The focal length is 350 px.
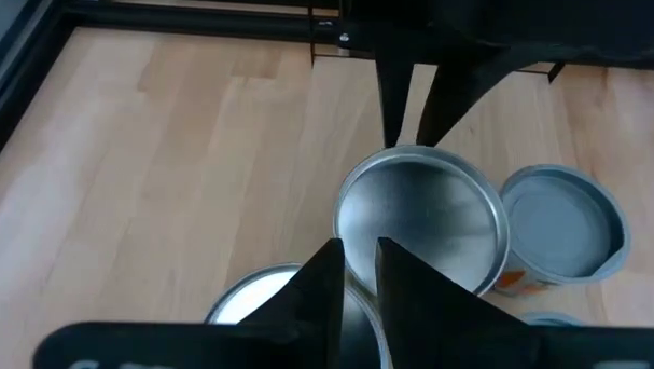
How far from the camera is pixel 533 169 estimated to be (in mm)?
189

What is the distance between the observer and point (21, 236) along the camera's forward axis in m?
0.289

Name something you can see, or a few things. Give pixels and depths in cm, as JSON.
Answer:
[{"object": "silver-topped corn can", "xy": [425, 218], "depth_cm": 14.5}]

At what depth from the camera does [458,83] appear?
5.99 inches

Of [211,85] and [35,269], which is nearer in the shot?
[35,269]

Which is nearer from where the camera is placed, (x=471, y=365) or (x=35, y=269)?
(x=471, y=365)

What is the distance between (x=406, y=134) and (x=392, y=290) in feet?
0.655

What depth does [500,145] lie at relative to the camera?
0.860ft

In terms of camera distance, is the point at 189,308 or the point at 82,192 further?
the point at 82,192

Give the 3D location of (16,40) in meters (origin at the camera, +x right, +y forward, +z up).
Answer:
(-0.319, 0.356, 0.148)

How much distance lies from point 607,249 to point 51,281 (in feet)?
1.234

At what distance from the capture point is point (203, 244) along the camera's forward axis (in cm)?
28.1

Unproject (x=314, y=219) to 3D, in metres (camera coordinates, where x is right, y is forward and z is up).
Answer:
(-0.009, 0.240, -0.024)

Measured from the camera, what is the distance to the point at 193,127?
13.05 inches

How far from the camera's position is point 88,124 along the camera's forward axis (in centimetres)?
33.6

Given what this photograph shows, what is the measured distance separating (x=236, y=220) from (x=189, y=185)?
57 millimetres

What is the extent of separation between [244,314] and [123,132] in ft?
0.914

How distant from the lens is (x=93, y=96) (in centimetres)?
35.1
